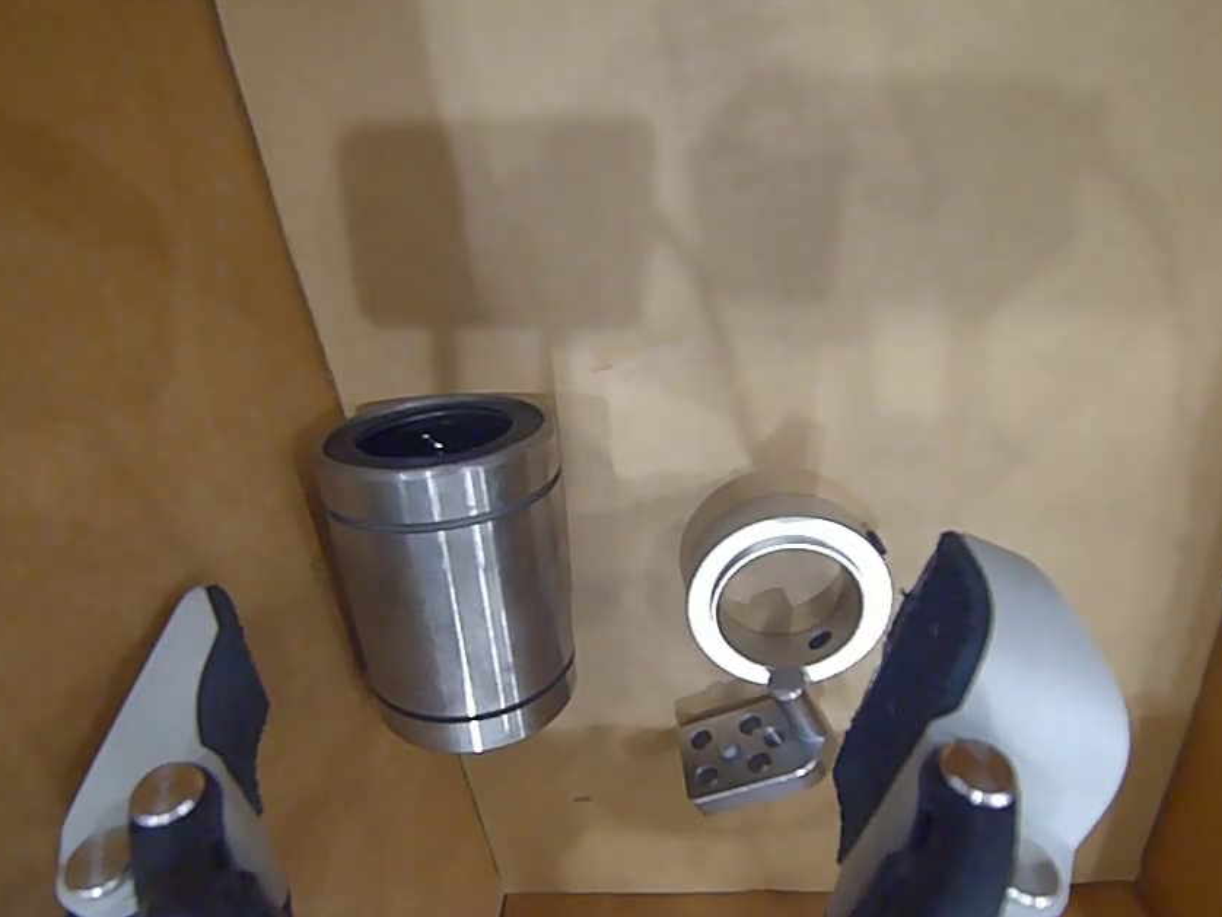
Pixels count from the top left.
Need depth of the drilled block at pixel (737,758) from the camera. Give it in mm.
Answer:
About 192 millimetres.
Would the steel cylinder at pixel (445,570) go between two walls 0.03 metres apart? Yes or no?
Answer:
No.
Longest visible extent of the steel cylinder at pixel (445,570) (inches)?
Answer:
About 3.2 inches.
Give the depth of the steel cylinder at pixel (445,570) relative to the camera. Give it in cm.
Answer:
About 13.4 centimetres.
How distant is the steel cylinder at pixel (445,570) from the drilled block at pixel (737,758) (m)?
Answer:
About 0.105 metres.
